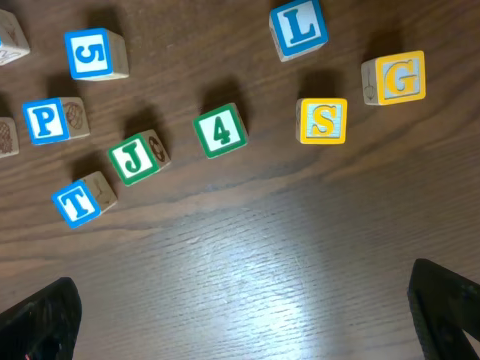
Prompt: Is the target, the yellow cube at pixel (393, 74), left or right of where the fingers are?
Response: With the gripper as reference, the yellow cube at pixel (393, 74) sits to the right.

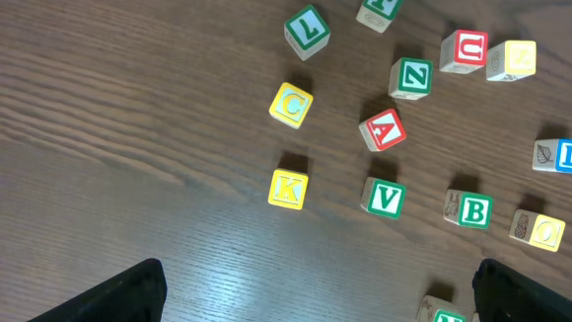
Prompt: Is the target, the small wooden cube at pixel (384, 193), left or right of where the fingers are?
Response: With the gripper as reference, the small wooden cube at pixel (384, 193) sits to the right.

